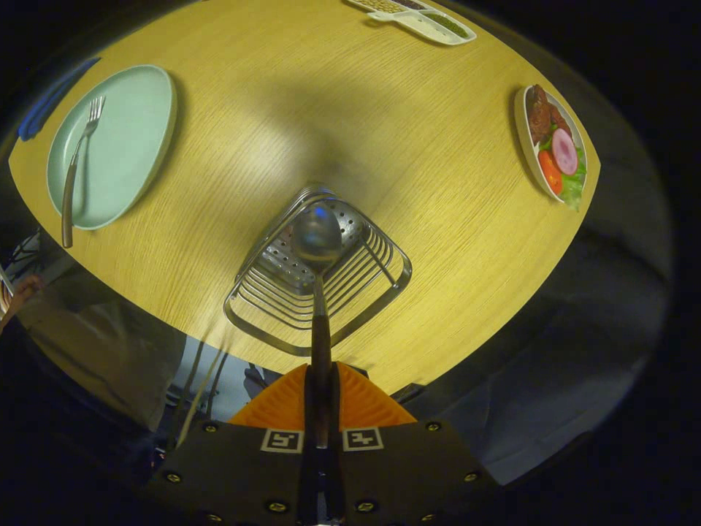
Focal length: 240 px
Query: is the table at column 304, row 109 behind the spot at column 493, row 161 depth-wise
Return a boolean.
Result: false
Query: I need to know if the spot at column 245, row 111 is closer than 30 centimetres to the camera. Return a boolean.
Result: true
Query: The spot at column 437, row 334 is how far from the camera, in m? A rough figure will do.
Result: I'd estimate 0.34 metres.
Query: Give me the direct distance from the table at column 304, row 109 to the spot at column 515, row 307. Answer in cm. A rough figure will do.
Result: 47 centimetres or so.
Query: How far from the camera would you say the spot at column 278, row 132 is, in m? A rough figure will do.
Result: The depth is 0.17 metres.
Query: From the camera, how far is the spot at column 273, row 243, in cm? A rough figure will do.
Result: It's 20 centimetres away.
